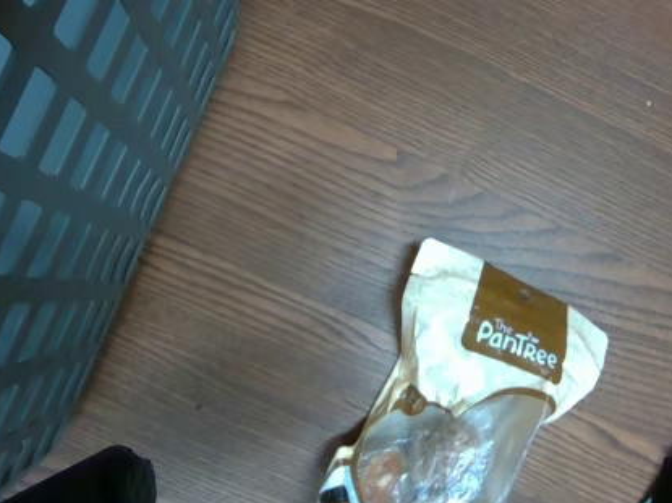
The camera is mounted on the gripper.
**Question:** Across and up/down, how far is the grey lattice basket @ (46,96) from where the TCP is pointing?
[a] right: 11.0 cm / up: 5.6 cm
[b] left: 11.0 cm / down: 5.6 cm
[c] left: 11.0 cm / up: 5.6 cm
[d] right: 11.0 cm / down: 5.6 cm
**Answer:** c

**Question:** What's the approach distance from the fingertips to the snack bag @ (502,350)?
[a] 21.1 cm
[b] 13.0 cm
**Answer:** a

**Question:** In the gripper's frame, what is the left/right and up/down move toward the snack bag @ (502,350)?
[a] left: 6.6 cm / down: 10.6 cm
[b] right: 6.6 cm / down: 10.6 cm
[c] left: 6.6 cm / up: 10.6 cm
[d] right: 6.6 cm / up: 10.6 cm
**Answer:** b

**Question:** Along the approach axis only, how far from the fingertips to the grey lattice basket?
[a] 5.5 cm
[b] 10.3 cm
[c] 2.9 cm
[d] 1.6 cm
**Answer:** b

